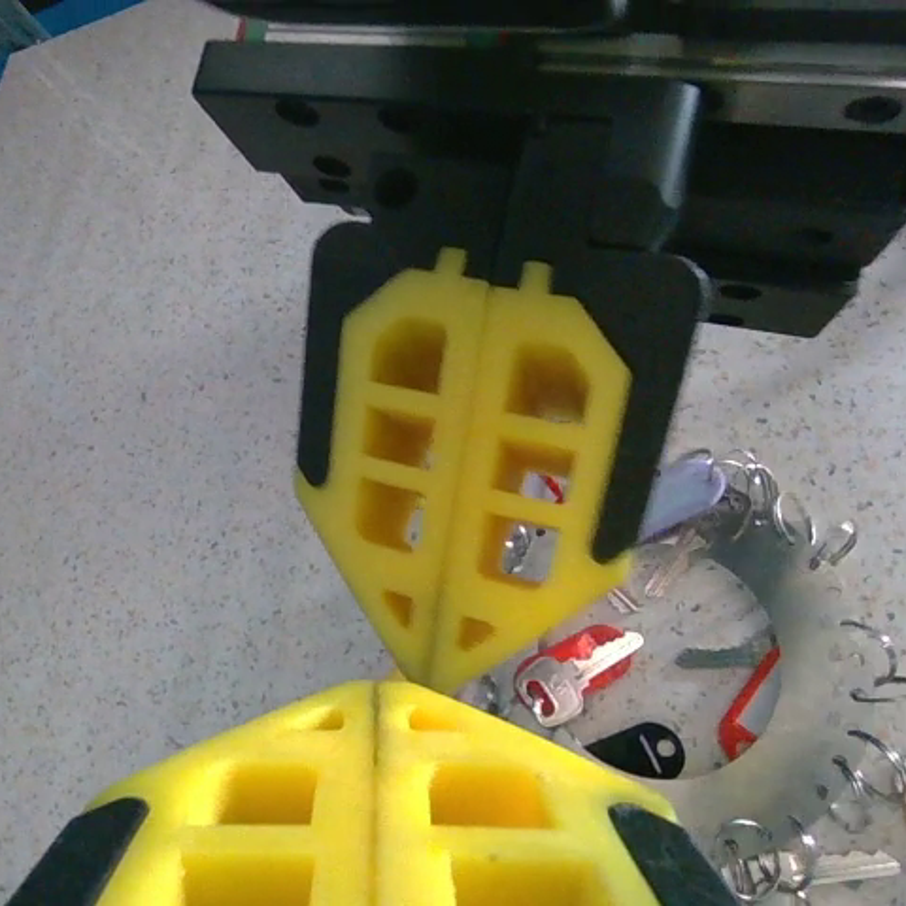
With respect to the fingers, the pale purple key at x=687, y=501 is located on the right.
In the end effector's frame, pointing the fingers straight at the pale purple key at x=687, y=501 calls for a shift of 12.6 centimetres to the right and 8.0 centimetres down.
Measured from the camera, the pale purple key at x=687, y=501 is 29.7 centimetres away.
